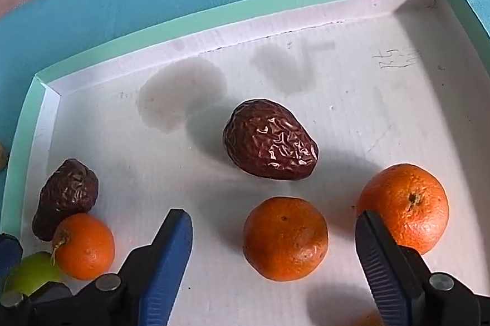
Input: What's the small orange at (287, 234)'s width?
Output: 0.034 metres
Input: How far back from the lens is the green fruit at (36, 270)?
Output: 0.142 metres
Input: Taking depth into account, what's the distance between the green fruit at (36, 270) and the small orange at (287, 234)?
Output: 0.139 metres
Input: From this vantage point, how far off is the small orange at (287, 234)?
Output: 0.127 metres
